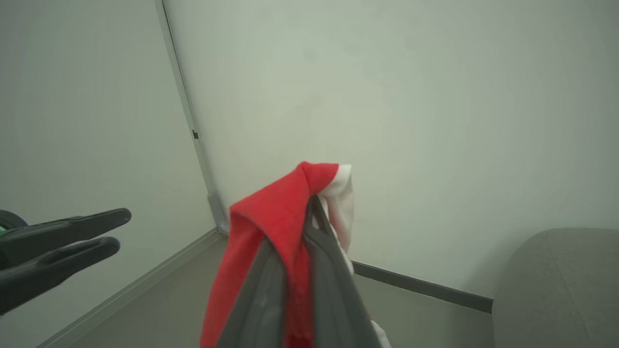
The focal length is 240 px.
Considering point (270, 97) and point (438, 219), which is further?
point (270, 97)

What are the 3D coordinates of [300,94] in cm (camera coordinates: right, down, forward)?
(-2.6, -27.5, 66.2)

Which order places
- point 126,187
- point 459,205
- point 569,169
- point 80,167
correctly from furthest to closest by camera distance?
point 126,187 → point 80,167 → point 459,205 → point 569,169

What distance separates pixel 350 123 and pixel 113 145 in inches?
28.04

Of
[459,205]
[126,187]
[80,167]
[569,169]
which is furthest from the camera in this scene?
[126,187]

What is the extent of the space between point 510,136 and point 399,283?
499 mm

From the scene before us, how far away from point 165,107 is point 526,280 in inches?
42.71

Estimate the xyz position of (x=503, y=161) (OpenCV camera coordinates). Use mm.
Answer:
(399, -64, 479)

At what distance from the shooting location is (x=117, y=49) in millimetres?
672

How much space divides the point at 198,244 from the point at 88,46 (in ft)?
2.416

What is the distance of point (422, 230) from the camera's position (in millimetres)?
634

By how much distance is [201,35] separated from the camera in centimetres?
74.0

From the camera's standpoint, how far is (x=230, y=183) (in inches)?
38.95

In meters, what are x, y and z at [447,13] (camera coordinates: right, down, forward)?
(0.256, -0.333, 0.428)

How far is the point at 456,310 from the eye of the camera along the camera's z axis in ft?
2.132

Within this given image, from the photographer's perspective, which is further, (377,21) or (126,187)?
(126,187)

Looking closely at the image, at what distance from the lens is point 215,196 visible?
1034 mm

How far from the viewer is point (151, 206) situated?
0.828m

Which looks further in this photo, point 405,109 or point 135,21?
point 135,21

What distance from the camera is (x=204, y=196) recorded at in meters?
0.998

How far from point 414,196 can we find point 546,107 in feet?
0.996

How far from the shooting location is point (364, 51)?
20.88 inches

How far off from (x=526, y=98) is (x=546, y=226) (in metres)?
0.272
